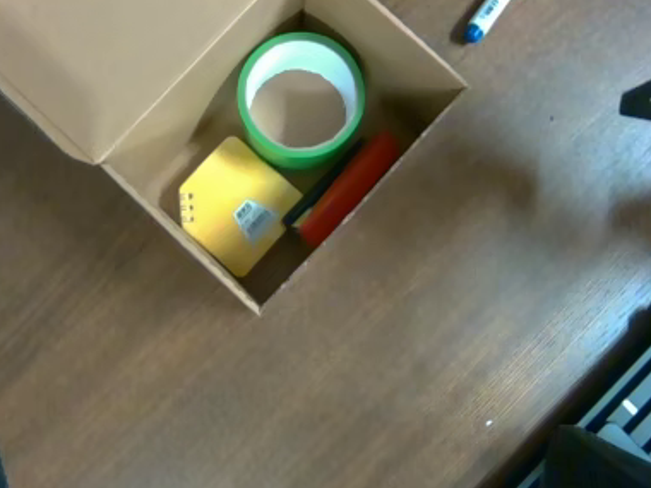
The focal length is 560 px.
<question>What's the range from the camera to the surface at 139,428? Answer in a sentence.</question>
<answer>Judging by eye, the surface at 139,428 is 40.8 cm from the camera.</answer>
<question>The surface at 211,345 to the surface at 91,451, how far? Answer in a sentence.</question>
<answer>Measured point to point, the surface at 211,345 and the surface at 91,451 are 12.1 cm apart.</answer>
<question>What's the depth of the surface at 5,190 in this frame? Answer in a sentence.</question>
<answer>The distance from the camera to the surface at 5,190 is 41.4 cm.</answer>
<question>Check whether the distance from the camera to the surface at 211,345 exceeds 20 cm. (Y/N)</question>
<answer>Y.</answer>
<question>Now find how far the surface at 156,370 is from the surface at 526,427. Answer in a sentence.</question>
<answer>Going straight from the surface at 526,427 to the surface at 156,370 covers 28.8 cm.</answer>
